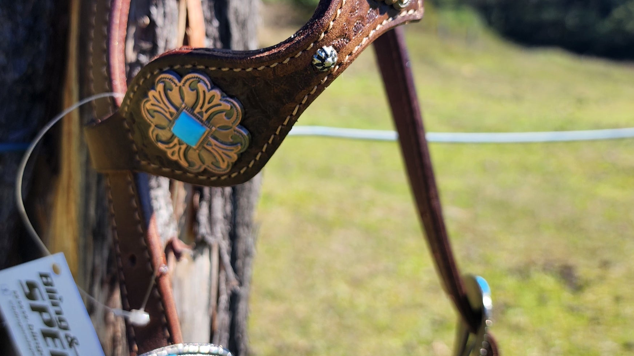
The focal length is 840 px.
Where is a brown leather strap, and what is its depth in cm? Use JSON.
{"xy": [421, 166], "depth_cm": 39.7}
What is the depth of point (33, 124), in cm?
36.6
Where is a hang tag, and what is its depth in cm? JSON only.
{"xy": [55, 355], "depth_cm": 34.1}
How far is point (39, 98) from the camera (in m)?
0.364
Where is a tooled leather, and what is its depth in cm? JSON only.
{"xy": [329, 26], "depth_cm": 26.3}
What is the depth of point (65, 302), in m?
0.336
